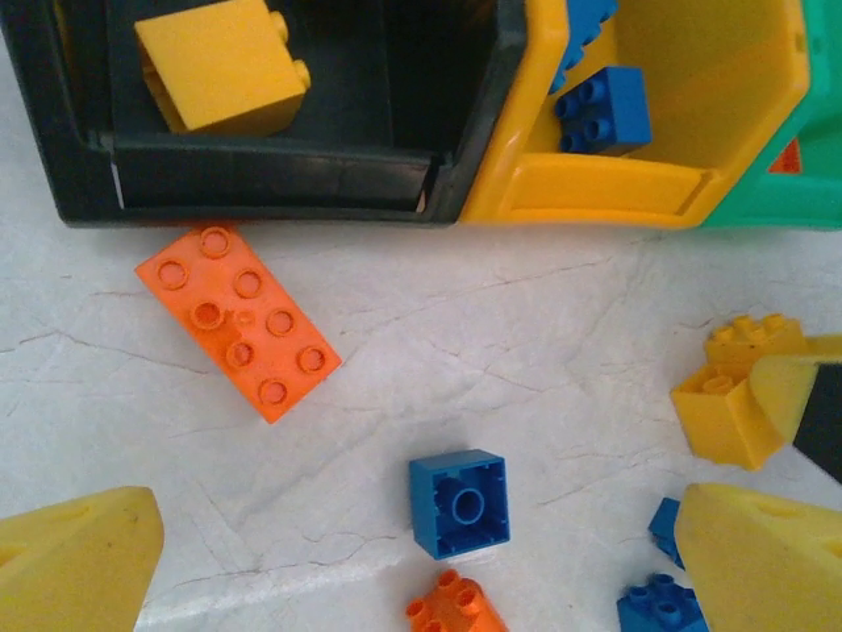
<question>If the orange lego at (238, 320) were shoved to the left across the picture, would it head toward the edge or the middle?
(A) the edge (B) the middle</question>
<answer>(A) the edge</answer>
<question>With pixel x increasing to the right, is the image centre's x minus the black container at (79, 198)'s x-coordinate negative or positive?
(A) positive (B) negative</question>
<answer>(A) positive</answer>
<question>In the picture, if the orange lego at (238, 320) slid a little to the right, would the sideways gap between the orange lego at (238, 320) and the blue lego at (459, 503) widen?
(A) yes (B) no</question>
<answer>(B) no</answer>
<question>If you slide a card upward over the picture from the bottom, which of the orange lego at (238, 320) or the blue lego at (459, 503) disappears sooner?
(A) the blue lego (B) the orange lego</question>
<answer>(A) the blue lego</answer>
